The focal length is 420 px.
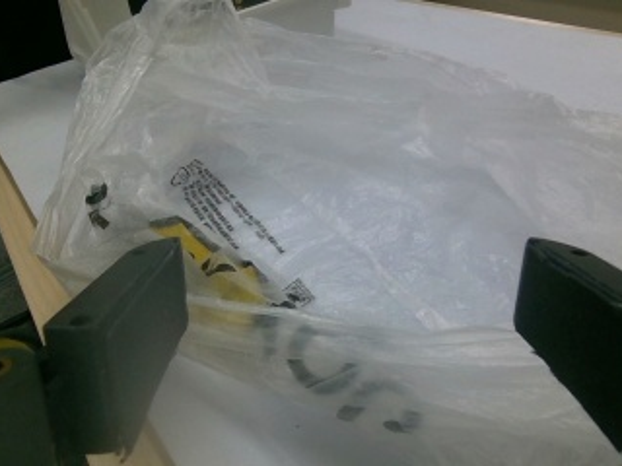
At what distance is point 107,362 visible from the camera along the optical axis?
0.216 feet

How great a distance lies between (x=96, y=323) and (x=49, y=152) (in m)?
0.37

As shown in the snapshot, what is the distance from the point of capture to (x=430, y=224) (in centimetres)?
24.3

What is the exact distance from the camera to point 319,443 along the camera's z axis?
0.17 metres

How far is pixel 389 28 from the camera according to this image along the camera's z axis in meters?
0.49

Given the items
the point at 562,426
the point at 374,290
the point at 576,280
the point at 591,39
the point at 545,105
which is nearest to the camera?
the point at 576,280

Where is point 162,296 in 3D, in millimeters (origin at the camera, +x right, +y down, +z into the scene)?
(-30, 13, 86)

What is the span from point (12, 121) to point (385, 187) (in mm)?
390

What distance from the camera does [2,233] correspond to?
1.022ft

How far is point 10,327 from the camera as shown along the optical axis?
389mm

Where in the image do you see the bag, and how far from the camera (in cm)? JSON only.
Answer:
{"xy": [407, 204], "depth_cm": 25.7}

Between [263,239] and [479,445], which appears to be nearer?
[479,445]

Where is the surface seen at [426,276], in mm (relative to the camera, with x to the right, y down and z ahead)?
(59, 22, 214)

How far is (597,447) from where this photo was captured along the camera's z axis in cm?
15.0

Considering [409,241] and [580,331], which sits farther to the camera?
[409,241]

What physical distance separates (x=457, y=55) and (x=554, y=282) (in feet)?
1.29

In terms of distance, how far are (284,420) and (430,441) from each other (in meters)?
0.06

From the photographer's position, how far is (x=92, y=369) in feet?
0.21
